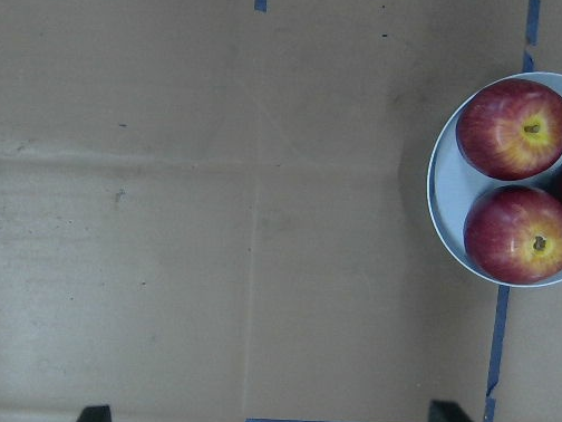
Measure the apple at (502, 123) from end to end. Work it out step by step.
True size ≈ 7.8 cm
Opposite edges: (466, 105), (561, 153)
Size in pixels = √((561 - 466)² + (153 - 105)²) = 106 px
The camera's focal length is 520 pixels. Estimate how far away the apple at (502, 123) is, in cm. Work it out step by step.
Distance from the camera = focal length × true size / size in pixels = 520 × 7.8 / 106 = 38.3 cm
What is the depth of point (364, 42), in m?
0.446
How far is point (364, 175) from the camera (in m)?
0.459
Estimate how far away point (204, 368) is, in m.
0.477
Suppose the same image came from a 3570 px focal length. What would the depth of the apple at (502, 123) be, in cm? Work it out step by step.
Distance from the camera = focal length × true size / size in pixels = 3570 × 7.8 / 106 = 262.7 cm
